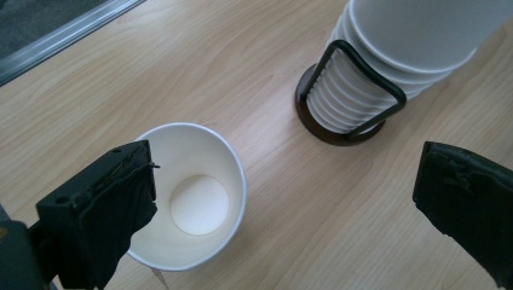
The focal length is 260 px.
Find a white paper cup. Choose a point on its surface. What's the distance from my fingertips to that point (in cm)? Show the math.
Where the fingertips would meet: pixel (280, 149), depth ≈ 11.2 cm
White paper cup: pixel (189, 231), depth ≈ 25.7 cm
Ahead = object depth - fingertip depth = 25.7 - 11.2 = 14.5 cm
Right of the fingertips ≈ -7.6 cm
Down from the fingertips ≈ 8.3 cm
Straight-line distance = sqrt(ahead^2 + right^2 + down^2) = sqrt(14.5^2 + (-7.6)^2 + 8.3^2) = 18.4 cm
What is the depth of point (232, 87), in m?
0.31
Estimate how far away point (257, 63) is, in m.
0.32
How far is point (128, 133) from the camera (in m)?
0.28
